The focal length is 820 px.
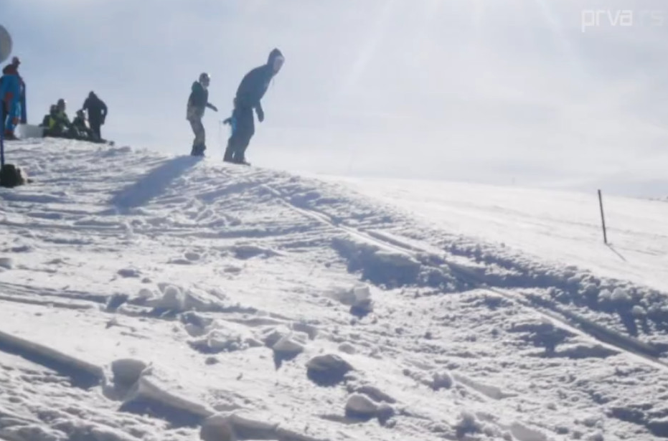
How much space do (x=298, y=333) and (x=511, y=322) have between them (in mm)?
1609

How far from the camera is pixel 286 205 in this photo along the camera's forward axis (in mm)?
10490

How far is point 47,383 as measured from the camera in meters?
4.85

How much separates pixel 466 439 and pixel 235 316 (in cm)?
234

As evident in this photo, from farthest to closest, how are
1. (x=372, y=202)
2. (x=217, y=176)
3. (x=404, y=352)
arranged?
(x=217, y=176)
(x=372, y=202)
(x=404, y=352)

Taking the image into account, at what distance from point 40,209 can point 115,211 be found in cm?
98

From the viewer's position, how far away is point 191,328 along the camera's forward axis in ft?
19.8

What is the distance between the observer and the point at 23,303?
20.9 ft

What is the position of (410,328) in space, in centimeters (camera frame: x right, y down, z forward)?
(59, 83, 629)

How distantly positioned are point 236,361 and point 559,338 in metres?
2.28

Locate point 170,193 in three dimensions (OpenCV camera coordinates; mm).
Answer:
(-2295, -372, 11526)

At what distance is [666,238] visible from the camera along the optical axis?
36.7 feet

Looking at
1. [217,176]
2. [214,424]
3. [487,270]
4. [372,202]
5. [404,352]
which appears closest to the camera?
[214,424]

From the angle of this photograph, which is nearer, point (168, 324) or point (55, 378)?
point (55, 378)

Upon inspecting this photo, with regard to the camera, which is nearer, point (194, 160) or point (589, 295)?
point (589, 295)

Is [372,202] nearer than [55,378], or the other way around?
[55,378]

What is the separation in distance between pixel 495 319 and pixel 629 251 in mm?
3768

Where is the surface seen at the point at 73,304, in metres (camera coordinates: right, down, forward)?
(-2.05, 0.66, 6.47)

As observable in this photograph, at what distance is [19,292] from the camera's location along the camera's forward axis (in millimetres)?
6697

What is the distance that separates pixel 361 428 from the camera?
4.70 metres

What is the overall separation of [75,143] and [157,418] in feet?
44.3

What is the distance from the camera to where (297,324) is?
6.19 metres

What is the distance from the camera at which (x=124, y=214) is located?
33.9 feet
